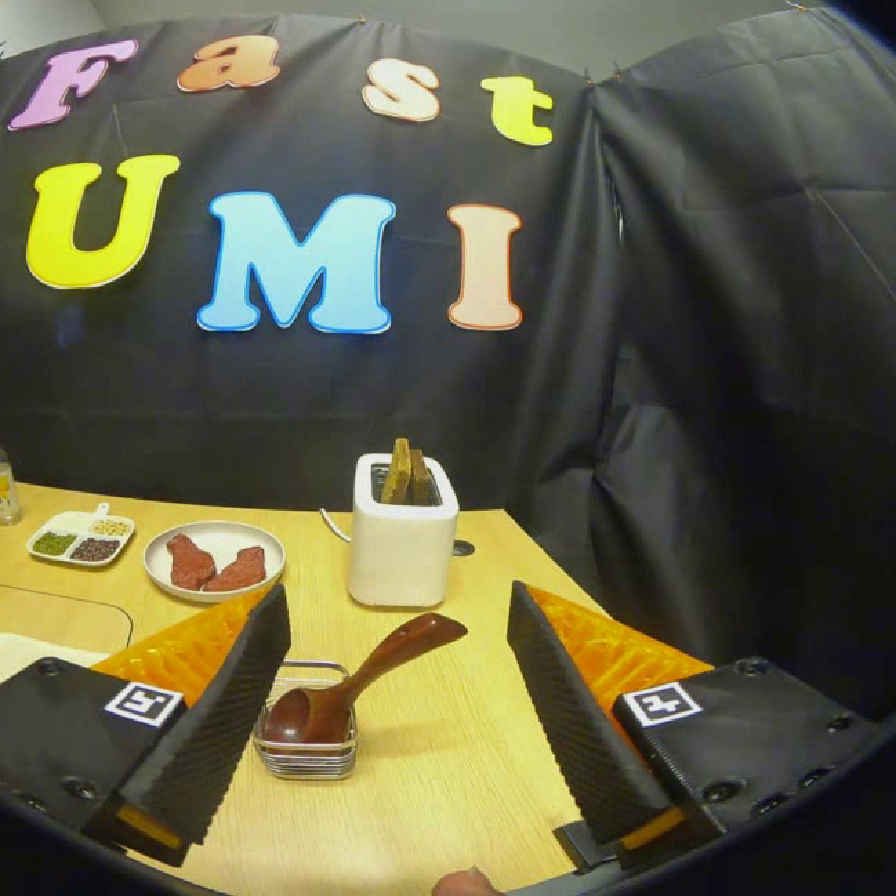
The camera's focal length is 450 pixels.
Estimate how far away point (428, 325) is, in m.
0.839
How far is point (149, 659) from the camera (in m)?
0.080
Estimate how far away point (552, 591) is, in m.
0.522
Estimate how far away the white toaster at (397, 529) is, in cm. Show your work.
Actual size ≈ 11.1 cm
Edge pixels: (354, 527), (454, 533)
Size in the image = √((454 - 354)² + (533 - 527)²) = 100 px
Depth = focal length × actual size / size in the image = 450 × 11.1 / 100 = 50.0 cm
